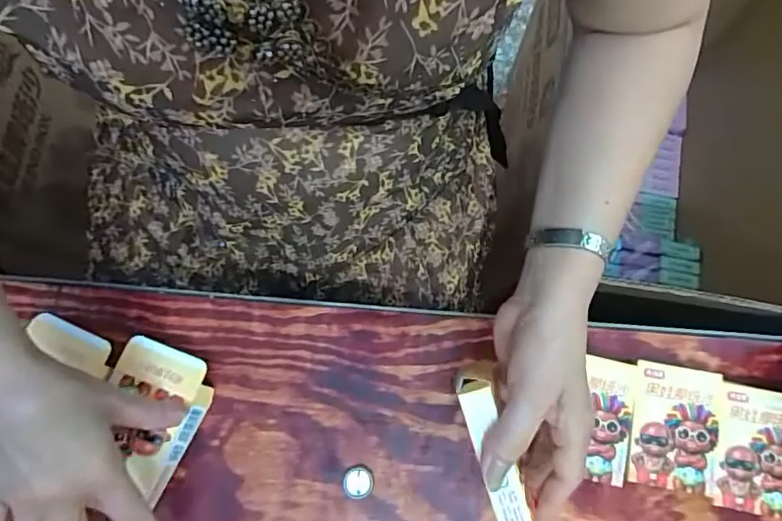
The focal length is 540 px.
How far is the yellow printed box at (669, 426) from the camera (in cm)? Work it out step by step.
Edges: (680, 366), (670, 489)
Real size ~ 9.8 cm
Size in the image = sqrt((680 - 670)**2 + (489 - 366)**2) = 123 px
Distance = focal length * real size / size in the image = 540 * 9.8 / 123 = 43.0 cm
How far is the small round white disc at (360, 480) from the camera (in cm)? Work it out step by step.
Edges: (358, 465), (358, 499)
Real size ~ 2.7 cm
Size in the image = 499 - 465 = 34 px
Distance = focal length * real size / size in the image = 540 * 2.7 / 34 = 42.9 cm
